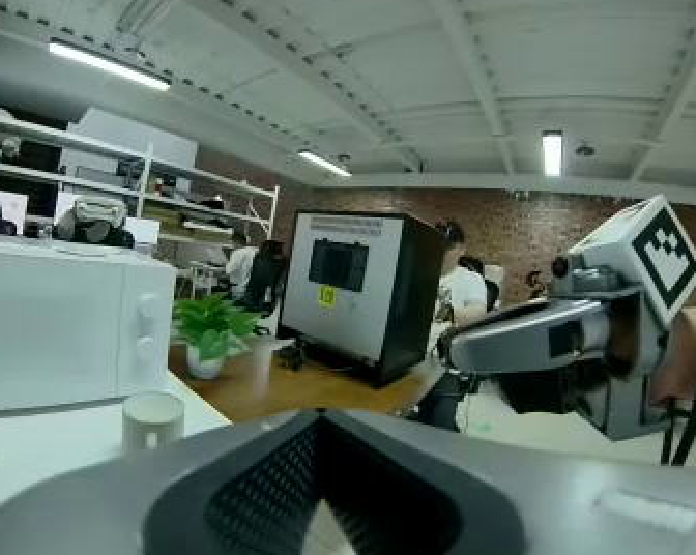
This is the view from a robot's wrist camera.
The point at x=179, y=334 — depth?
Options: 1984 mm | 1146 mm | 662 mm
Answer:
662 mm
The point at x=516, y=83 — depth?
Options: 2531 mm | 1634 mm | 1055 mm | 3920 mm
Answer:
2531 mm
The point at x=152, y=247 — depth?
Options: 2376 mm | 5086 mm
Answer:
2376 mm
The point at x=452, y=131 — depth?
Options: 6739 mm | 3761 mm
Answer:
3761 mm
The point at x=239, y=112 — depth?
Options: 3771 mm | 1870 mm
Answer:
3771 mm
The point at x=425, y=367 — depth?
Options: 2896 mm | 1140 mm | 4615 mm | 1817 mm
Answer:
1140 mm
